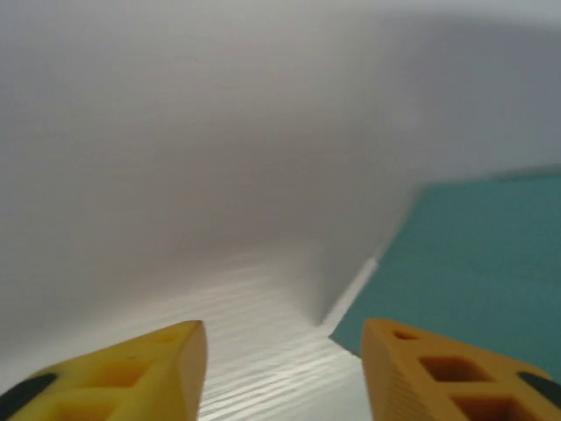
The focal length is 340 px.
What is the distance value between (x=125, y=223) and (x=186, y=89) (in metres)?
0.050

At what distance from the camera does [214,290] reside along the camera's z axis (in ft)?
0.409

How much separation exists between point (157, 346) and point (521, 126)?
216 mm

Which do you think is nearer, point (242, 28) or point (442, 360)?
point (442, 360)

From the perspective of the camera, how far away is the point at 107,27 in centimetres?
10.9

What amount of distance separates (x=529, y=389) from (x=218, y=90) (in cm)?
11.7

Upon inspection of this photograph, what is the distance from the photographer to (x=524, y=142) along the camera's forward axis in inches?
7.60

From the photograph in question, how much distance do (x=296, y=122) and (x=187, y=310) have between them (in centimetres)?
8.2

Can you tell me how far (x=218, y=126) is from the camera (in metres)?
0.124

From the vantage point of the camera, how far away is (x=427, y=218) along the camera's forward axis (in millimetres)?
151

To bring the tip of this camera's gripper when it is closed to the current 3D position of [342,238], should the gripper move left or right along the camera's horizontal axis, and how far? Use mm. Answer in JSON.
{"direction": "right", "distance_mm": 26}

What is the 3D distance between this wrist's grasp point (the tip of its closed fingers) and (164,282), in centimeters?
4.9

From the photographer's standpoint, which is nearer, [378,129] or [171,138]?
[171,138]

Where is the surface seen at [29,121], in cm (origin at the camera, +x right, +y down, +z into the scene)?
(-7.4, -2.6, 10.1)

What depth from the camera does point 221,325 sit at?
126mm

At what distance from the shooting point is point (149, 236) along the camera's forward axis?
0.379 ft

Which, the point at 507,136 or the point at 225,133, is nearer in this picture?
the point at 225,133

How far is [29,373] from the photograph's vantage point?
10.3 centimetres

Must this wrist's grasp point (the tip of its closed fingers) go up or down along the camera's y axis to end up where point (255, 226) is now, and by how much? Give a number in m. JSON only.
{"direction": "up", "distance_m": 0.028}

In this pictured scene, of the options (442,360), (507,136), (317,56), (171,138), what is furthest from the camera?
(507,136)

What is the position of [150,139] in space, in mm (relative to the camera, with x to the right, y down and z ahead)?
(-43, -24, 115)

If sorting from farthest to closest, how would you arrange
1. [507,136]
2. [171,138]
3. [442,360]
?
[507,136] > [171,138] > [442,360]

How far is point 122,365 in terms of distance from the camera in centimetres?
7.1

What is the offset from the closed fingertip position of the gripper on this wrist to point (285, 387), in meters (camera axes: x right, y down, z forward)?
(0.001, 0.036, 0.044)

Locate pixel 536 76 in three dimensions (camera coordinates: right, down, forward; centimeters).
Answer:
(14.9, -7.7, 19.6)

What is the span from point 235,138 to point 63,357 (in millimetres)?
91
